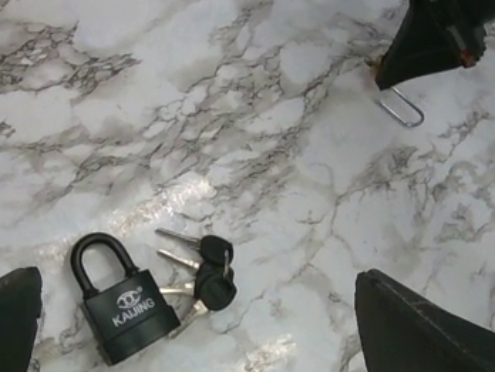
How much distance separates the camera from the key @ <214, 248>? (Unit: cm) Tell me briefly.
The camera is 43.7 centimeters from the key @ <214, 248>.
remaining end effector advance to the round black lock @ <128, 314>? (Unit: cm) Tell me briefly.
About 10.9 centimeters.
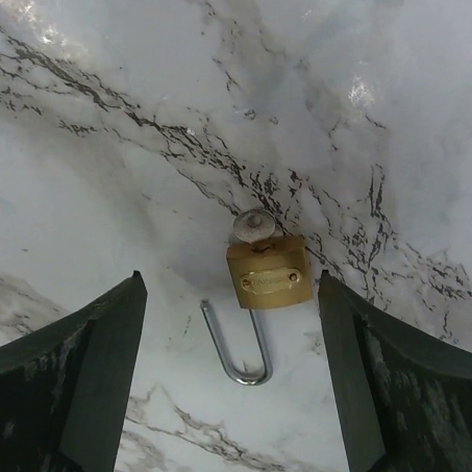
How much distance separates the camera from the brass padlock @ <269, 269>? (Unit: cm) Tell me briefly.
The camera is 15.7 centimeters from the brass padlock @ <269, 269>.
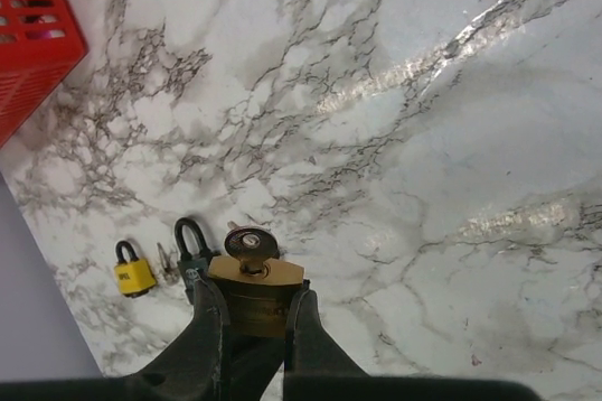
How much distance separates the camera from the black padlock @ <190, 264>? (Unit: cm) Tell me briefly.
The camera is 43.1 centimeters from the black padlock @ <190, 264>.
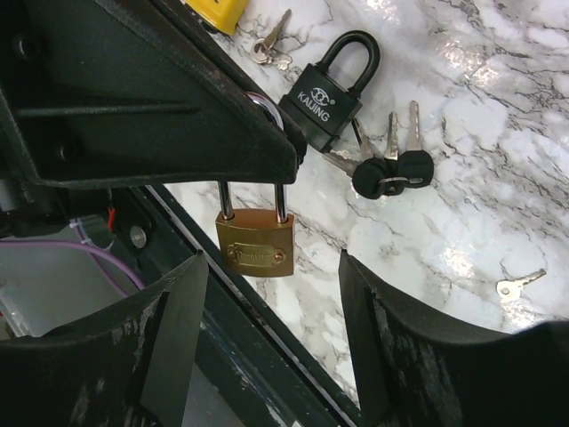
How much distance separates the camera from the key @ <415, 165>? (Unit: cm) Tell me briefly.
The camera is 25.6 centimeters from the key @ <415, 165>.
